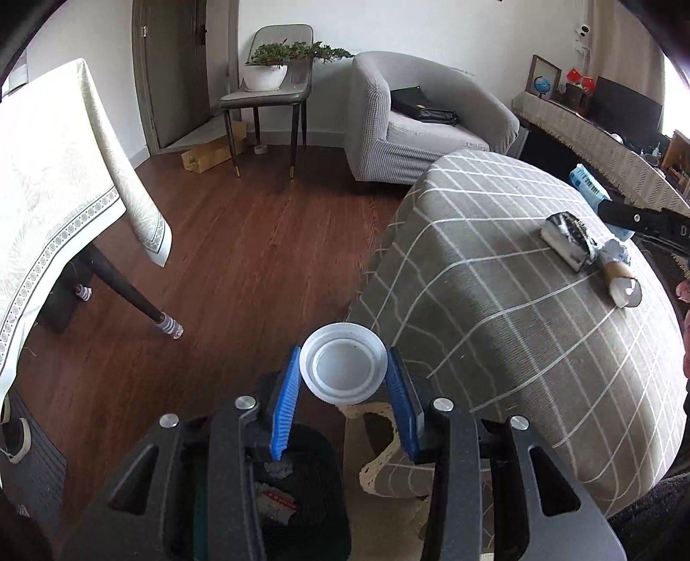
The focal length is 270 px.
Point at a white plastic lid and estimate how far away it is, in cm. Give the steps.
Location: (343, 369)
Opposite edges: (306, 340), (379, 386)
Span in pixels = sqrt((379 - 306)^2 + (386 - 340)^2) = 86 px
Actual span ≈ 4.2 cm
Distance = focal length * actual span / span in pixels = 270 * 4.2 / 86 = 13.2 cm
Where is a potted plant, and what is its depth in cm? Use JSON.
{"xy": [270, 78], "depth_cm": 93.7}
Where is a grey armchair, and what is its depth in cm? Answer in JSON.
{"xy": [423, 125], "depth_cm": 90.4}
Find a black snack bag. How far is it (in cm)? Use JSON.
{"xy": [567, 242], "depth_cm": 16.4}
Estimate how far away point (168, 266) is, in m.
0.817
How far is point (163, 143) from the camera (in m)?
1.594
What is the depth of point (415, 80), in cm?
106.5
